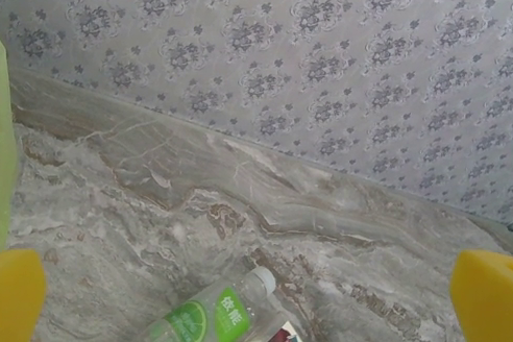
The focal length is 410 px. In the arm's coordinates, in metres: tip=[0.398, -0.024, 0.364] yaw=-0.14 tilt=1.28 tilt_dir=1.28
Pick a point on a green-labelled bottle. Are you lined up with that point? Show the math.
Green-labelled bottle: pixel (204, 321)
Going straight down, the gripper lands: below the image
Gap right in the image ≈ 0.110 m
Gap up in the image ≈ 0.097 m
Image right, in the arm's axes = (cos(yaw), sin(yaw)) = (cos(-0.14), sin(-0.14)) = (0.990, -0.140)
Image up, in the arm's axes = (-sin(yaw), cos(yaw)) = (0.140, 0.990)
Move = gap right × image right + gap up × image up = 0.110 × (0.990, -0.140) + 0.097 × (0.140, 0.990) = (0.122, 0.081) m
Goal = tip + move = (0.398, -0.024) + (0.122, 0.081) = (0.520, 0.057) m
Length of the move = √(0.122² + 0.081²) = 0.146 m
Lined up (within 0.02 m)? 0.146 ≥ 0.02, so no
